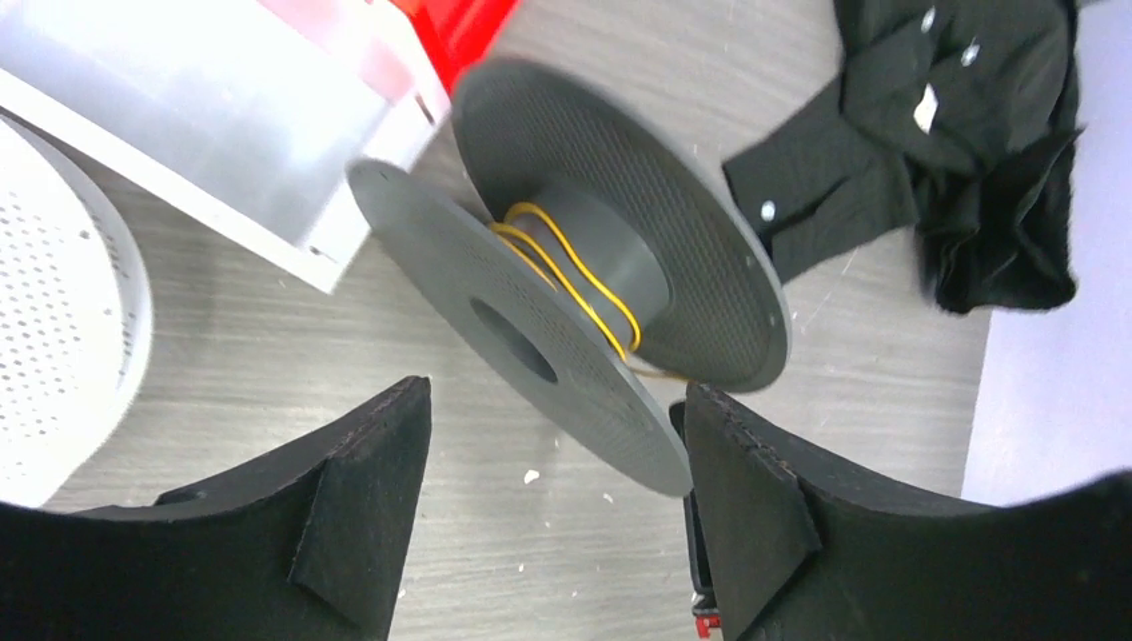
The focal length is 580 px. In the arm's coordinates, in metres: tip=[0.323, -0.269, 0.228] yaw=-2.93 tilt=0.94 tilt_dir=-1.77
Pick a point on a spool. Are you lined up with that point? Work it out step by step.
Spool: at (610, 270)
Spot straight below the gripper: (386, 340)
Gap right in the image ≈ 0.058 m
Gap up in the image ≈ 0.037 m
Image right, in the arm's axes = (cos(yaw), sin(yaw)) = (cos(-2.93), sin(-2.93)) = (-0.978, -0.210)
Image up, in the arm's axes = (-sin(yaw), cos(yaw)) = (0.210, -0.978)
Move = gap right × image right + gap up × image up = 0.058 × (-0.978, -0.210) + 0.037 × (0.210, -0.978) = (-0.049, -0.048) m
New position = tip + move = (0.323, -0.269) + (-0.049, -0.048) = (0.274, -0.317) m
Distance to move = √((-0.049)² + (-0.048)²) = 0.069 m
Lined up (within 0.02 m)? 0.069 ≥ 0.02, so no
